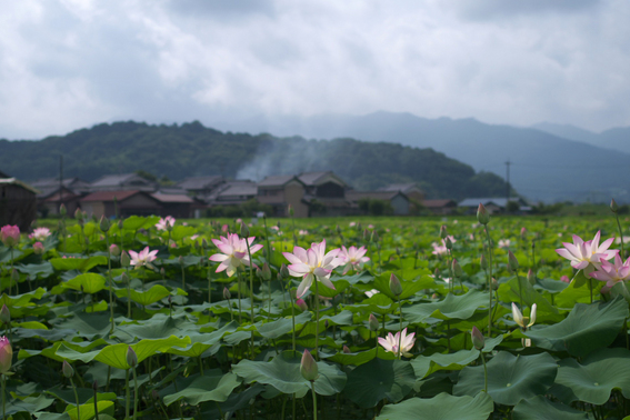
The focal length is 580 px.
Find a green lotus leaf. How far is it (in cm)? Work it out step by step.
Pixel: (291, 375)
Endpoints: (233, 367), (346, 382)
Size in pixels = sqrt((346 - 233)^2 + (382 - 367)^2) = 114 px
Real size ≈ 38.8 cm
Distance = focal length * real size / size in pixels = 580 * 38.8 / 114 = 197.4 cm
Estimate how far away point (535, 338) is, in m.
2.03
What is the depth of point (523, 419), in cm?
192.8
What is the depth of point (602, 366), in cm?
199.9
